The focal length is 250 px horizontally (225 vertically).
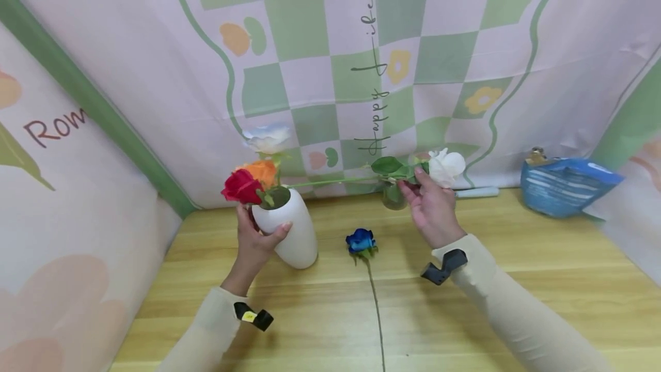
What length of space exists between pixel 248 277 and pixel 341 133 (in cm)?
34.0

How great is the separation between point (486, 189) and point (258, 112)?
0.59 metres

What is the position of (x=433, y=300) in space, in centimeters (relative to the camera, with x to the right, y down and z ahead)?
(21.9, 24.3, 47.1)

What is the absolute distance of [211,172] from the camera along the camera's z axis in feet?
1.76

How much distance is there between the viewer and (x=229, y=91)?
1.367ft

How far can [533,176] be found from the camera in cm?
55.2

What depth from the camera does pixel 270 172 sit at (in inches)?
15.79

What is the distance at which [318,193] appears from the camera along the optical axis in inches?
26.11

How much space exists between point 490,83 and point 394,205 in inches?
13.81

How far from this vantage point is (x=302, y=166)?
0.55 meters

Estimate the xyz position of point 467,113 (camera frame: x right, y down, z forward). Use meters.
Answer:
(0.297, -0.161, 0.492)

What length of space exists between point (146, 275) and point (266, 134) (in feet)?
1.54

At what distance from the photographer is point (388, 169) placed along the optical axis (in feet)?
1.41

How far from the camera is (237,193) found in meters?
0.33

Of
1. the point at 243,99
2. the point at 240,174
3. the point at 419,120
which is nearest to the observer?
the point at 240,174

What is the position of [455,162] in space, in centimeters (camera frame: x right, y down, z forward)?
(22.9, -4.4, 41.0)

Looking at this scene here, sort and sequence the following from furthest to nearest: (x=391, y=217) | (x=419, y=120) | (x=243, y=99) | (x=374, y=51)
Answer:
(x=391, y=217), (x=419, y=120), (x=243, y=99), (x=374, y=51)

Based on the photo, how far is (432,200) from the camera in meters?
0.40

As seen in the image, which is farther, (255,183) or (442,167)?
(442,167)

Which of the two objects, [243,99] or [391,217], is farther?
[391,217]

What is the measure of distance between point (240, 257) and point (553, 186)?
2.165 feet

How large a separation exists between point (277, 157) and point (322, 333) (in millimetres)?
365

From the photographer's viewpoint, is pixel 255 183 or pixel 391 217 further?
pixel 391 217
